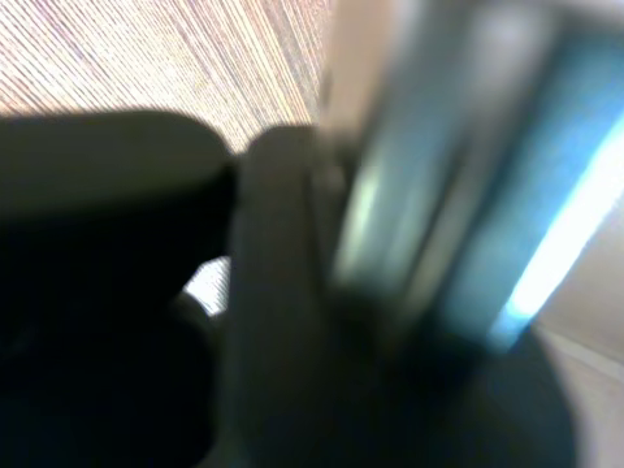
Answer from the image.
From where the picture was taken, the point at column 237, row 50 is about 24.0 cm away.
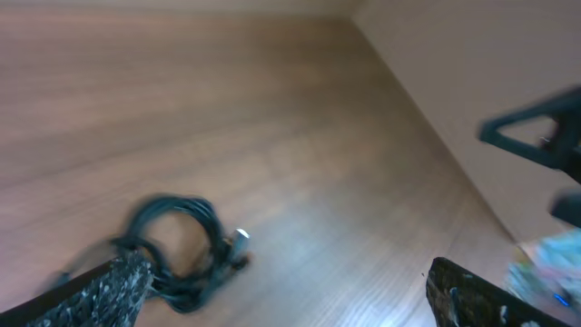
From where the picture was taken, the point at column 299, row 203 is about 45.4 cm away.
